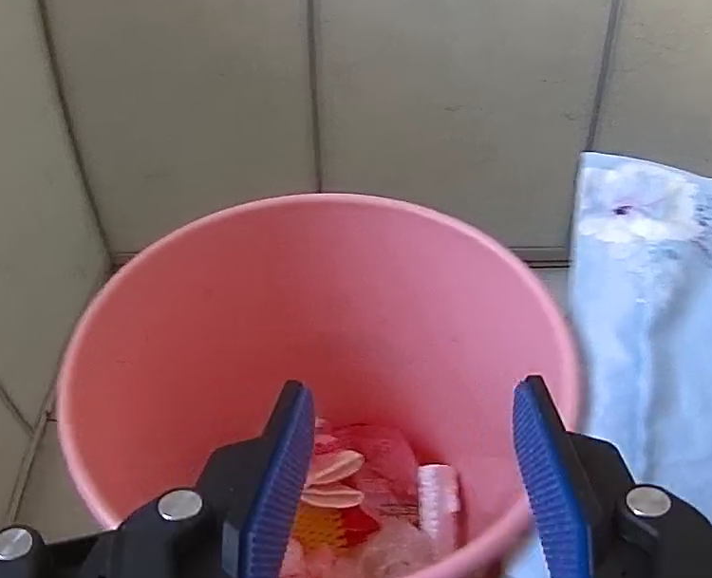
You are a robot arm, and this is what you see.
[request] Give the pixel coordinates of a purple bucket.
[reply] I can't see the purple bucket here.
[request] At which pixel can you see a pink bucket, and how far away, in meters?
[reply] 195,326, 0.321 m
